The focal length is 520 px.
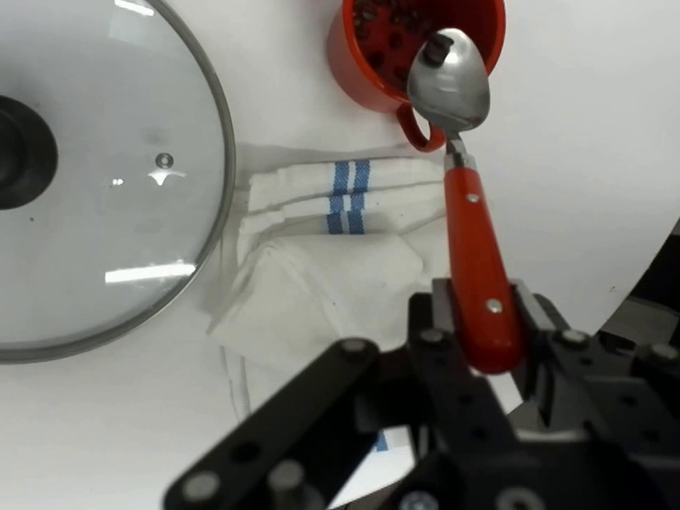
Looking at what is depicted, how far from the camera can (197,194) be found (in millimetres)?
335

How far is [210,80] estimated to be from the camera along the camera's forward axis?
331 millimetres

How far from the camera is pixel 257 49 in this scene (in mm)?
338

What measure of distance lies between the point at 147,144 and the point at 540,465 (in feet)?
1.00

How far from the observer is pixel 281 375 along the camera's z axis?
350 mm

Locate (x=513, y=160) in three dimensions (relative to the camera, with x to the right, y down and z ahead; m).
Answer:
(0.130, -0.071, 0.381)

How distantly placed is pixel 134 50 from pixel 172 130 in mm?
50

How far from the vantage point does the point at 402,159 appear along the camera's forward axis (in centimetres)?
35.4

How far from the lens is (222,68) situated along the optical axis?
335 mm

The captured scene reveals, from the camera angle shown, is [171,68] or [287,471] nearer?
[287,471]

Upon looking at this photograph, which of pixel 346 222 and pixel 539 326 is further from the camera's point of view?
pixel 346 222

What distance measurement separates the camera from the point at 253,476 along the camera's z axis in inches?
3.29

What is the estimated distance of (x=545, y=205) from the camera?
391 millimetres

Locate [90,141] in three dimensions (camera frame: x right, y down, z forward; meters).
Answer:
(-0.148, -0.068, 0.321)

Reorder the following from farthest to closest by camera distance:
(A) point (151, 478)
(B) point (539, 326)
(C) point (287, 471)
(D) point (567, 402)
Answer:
1. (A) point (151, 478)
2. (B) point (539, 326)
3. (D) point (567, 402)
4. (C) point (287, 471)

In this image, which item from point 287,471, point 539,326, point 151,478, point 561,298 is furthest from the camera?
point 561,298

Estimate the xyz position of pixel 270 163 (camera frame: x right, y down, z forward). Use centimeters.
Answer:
(-4.5, -6.0, 34.7)

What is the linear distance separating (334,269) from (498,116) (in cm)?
16.9

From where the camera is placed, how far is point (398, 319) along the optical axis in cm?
34.9

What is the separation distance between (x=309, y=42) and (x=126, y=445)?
11.33 inches

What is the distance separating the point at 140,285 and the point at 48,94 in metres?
0.12

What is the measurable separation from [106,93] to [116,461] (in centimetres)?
23.1

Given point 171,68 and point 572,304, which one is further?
point 572,304
